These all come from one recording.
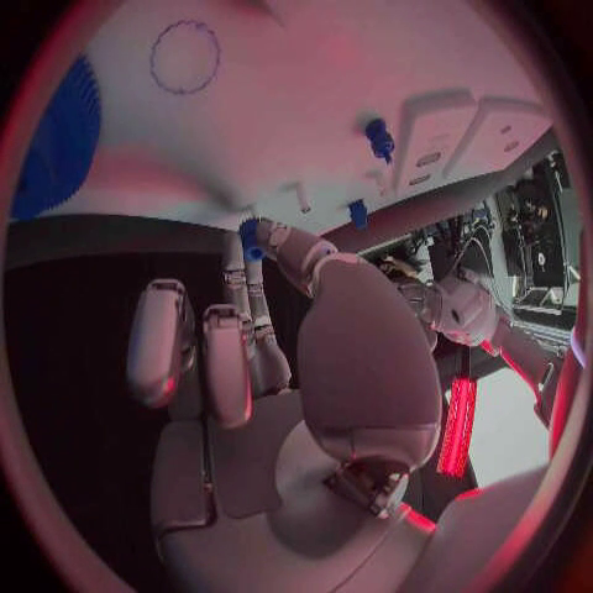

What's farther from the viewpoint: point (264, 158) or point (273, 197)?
point (273, 197)
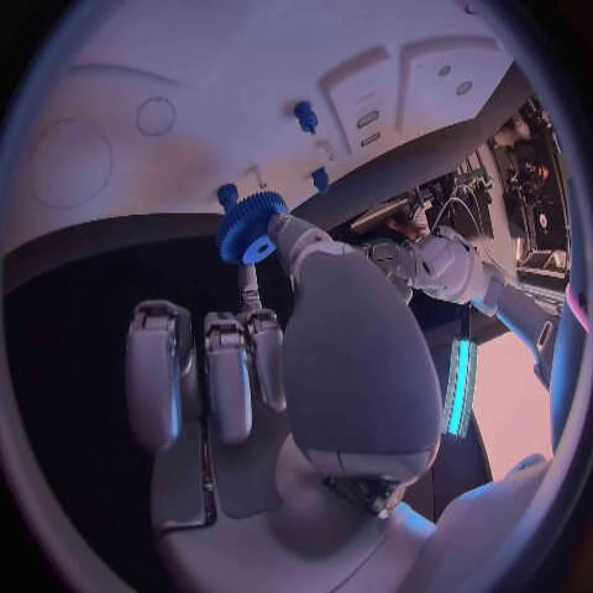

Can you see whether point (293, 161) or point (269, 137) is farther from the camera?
point (293, 161)
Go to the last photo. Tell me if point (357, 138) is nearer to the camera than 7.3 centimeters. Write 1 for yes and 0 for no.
0
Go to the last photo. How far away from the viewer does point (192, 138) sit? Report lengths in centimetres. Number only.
8.4
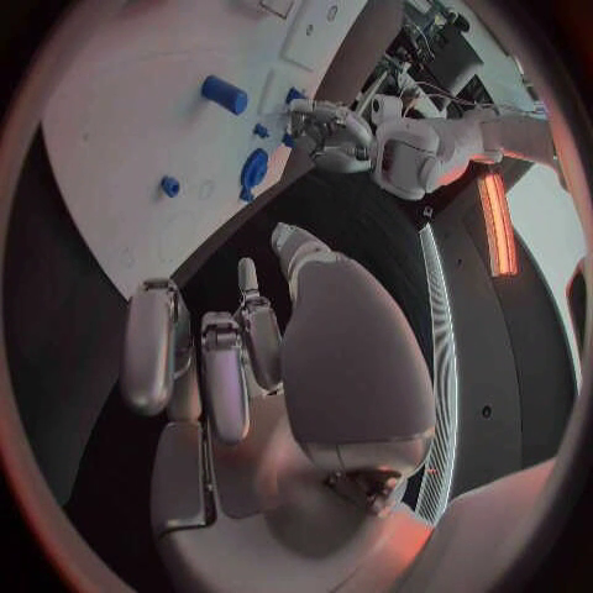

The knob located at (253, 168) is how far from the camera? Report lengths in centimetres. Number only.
23.0
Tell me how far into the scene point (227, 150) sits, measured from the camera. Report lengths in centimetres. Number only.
16.6
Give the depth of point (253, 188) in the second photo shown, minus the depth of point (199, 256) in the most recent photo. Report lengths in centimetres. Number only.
-10.4
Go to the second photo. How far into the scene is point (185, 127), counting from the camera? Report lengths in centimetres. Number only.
7.3
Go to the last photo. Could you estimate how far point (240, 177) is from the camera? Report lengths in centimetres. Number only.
23.3
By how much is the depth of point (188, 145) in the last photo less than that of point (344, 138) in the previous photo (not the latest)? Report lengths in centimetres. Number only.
3.6
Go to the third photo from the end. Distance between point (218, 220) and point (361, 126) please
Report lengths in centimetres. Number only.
12.6
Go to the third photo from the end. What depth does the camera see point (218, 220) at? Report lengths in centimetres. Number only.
13.5
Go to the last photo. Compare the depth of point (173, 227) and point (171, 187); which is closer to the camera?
point (171, 187)
